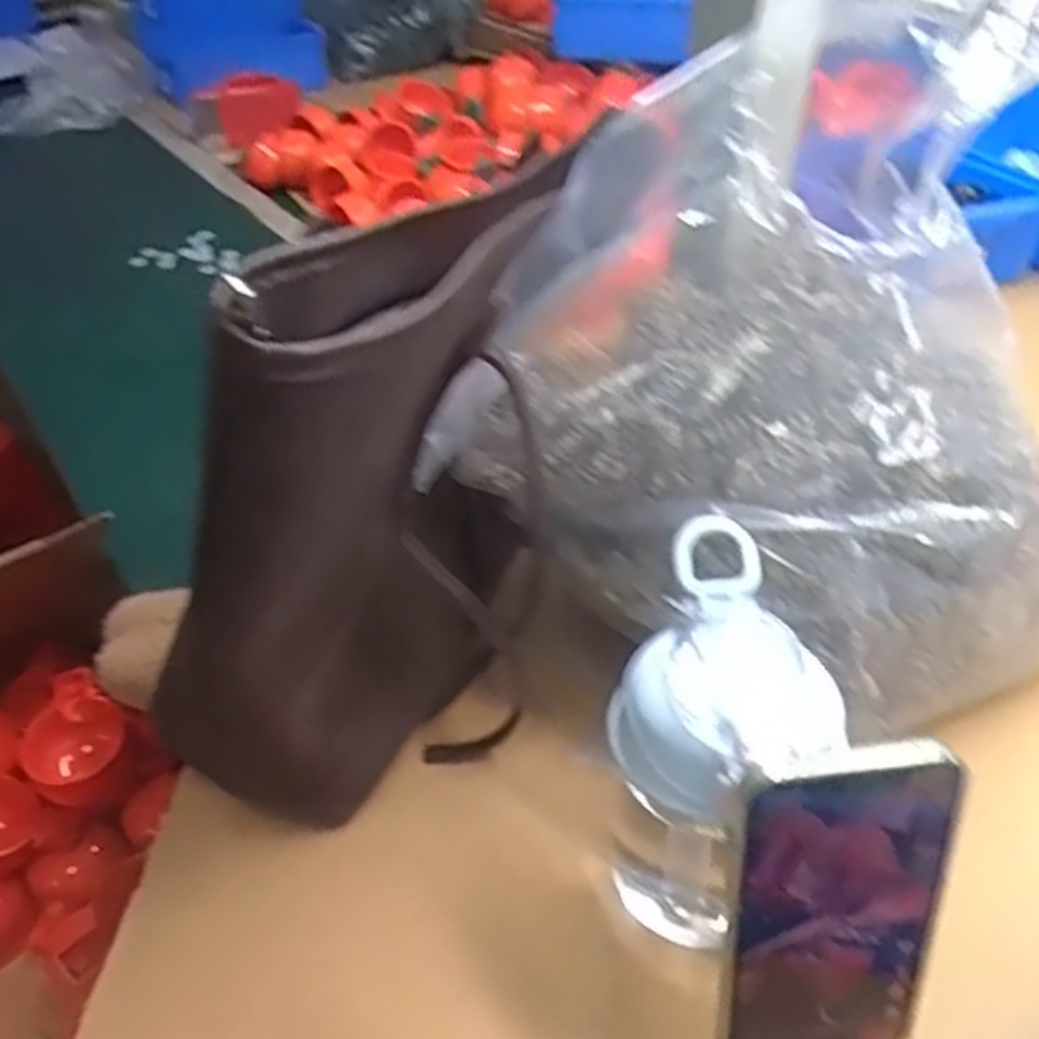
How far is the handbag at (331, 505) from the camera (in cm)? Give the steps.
Opposite edges: (410, 214), (322, 829)
Actual size ≈ 26.9 cm
Size in the image = √((410 − 322)² + (829 − 214)²) = 621 px
Focal length ≈ 990 px
Distance from the camera = focal length × actual size ÷ size in the image = 990 × 26.9 ÷ 621 = 42.9 cm
